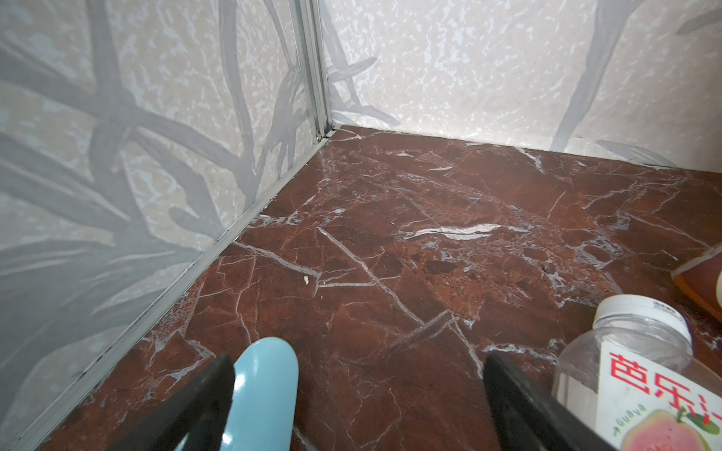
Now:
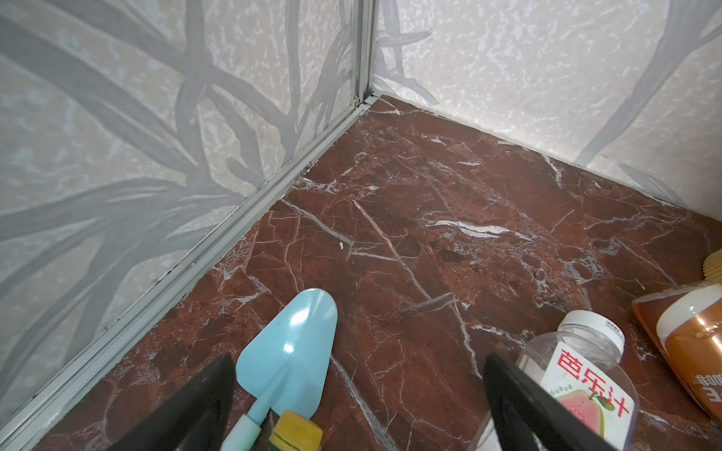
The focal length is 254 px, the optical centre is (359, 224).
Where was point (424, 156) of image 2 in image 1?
[392, 170]
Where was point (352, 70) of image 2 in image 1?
[308, 110]
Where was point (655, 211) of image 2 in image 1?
[652, 177]
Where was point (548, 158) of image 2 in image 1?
[522, 149]
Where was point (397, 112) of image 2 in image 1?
[359, 137]
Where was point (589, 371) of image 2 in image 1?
[659, 377]
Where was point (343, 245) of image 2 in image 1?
[308, 279]
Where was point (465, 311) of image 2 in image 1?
[470, 330]
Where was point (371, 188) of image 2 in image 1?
[338, 212]
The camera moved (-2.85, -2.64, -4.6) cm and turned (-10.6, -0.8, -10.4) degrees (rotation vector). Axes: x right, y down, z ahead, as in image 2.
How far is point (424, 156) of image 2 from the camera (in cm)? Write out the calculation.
Match in image 1: (392, 170)
Lens distortion: small
Without the rotation = (392, 170) rotated by (10.6, 0.8, 10.4) degrees = (412, 126)
Disparity in y = 126 - 156 = -30 px
Pixels from centre = 126 - 224 = -98 px
Depth = (focal length * move down - pixels from centre * move ahead) / disparity = (254 * (-2.64) - (-98) * (-4.6)) / (-30) = (-670.56 - 450.8) / (-30) = -1121.36 / (-30) = 37.4 cm
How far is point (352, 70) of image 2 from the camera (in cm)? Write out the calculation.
Match in image 1: (308, 110)
Lens distortion: small, but non-square pixels can throw off triangulation
Estimated depth ~ 46.3 cm
